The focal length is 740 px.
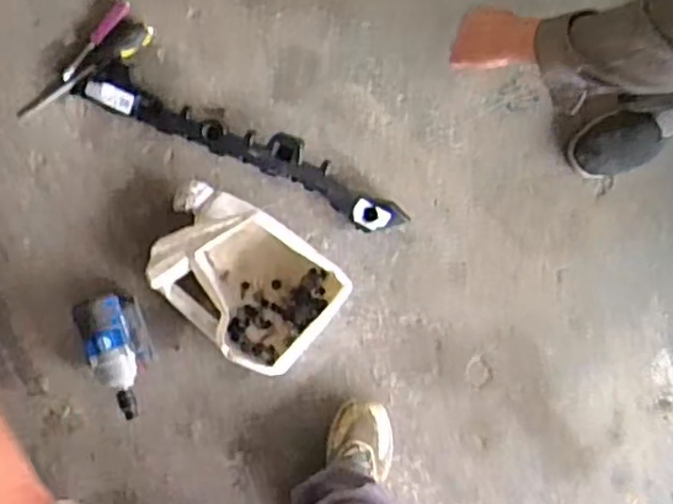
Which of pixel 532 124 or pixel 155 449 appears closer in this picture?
pixel 155 449

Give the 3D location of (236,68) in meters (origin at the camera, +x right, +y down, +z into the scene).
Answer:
(-0.169, -0.312, 1.252)

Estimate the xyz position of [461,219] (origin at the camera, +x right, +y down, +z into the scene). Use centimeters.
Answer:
(21.7, -5.6, 128.6)

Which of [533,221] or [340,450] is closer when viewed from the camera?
[340,450]

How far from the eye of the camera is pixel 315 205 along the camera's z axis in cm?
123.4

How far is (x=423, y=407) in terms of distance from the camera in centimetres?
125.9

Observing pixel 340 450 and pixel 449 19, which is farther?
pixel 449 19

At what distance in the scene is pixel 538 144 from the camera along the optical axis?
51.81 inches

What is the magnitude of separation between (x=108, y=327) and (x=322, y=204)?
17.01 inches

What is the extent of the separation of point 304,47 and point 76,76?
1.253ft

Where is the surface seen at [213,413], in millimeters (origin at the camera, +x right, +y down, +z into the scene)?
(-201, 264, 1203)

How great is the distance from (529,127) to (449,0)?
0.880 feet

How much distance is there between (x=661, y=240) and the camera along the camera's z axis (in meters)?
1.33

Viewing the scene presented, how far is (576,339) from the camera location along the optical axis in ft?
4.25

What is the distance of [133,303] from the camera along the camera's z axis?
3.772 feet

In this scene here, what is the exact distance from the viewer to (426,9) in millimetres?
1316

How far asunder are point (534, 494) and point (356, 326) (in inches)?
16.80

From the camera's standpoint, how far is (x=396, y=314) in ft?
4.15

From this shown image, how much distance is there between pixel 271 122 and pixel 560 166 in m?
0.52

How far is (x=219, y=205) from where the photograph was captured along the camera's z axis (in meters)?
1.14

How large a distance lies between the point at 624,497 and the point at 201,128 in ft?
3.16
